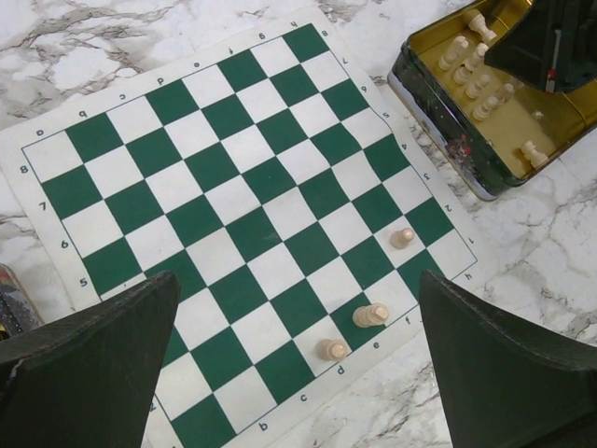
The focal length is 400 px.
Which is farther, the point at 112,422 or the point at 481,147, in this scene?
the point at 481,147

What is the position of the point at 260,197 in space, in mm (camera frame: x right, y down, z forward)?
(-33, -23, 361)

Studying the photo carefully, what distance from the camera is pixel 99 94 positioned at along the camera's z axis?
37.1cm

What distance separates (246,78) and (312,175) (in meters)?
0.117

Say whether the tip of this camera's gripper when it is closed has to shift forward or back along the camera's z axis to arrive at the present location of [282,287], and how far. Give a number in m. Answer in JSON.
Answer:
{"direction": "forward", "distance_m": 0.195}

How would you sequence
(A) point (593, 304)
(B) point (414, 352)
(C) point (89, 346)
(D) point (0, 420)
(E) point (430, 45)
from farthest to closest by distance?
(E) point (430, 45), (A) point (593, 304), (B) point (414, 352), (C) point (89, 346), (D) point (0, 420)

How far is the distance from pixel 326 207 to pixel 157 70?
0.674 ft

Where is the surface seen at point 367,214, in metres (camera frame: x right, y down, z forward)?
(0.064, -0.009, 0.372)

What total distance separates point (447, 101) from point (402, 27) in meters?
0.132

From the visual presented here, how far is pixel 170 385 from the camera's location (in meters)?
0.314

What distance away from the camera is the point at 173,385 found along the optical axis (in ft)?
1.030

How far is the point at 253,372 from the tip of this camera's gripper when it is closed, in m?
0.204

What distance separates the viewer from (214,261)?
34.3 centimetres

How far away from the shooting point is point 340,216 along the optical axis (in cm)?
36.8

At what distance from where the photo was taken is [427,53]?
427mm

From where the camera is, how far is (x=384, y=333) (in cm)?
34.5

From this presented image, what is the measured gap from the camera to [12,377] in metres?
0.069

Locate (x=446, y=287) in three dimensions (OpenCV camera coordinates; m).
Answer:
(0.045, 0.019, 0.120)

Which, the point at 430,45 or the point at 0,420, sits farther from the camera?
the point at 430,45

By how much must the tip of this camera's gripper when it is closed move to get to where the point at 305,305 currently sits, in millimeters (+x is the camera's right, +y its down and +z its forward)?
(6, 49, 193)

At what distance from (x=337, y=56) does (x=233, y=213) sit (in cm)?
19.8

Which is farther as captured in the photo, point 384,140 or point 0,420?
point 384,140

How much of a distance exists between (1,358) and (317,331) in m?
0.283

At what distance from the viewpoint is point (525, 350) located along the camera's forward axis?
0.244 feet

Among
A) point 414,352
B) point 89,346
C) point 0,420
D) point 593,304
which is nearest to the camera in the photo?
point 0,420

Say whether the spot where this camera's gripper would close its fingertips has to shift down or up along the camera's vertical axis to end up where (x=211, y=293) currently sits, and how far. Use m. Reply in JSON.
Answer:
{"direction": "down", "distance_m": 0.037}

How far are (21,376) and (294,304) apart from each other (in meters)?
0.278
